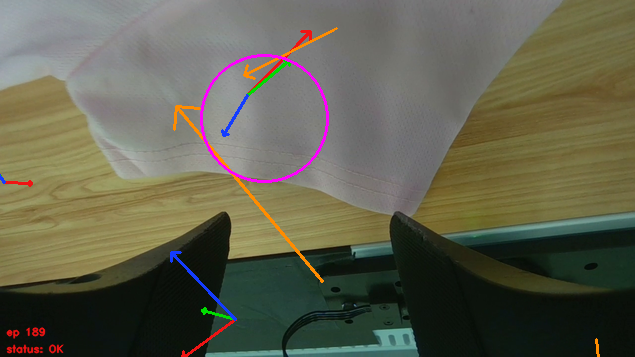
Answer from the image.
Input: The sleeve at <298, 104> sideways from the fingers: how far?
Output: left: 0.6 cm
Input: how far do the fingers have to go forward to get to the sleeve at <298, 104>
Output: roughly 3.0 cm
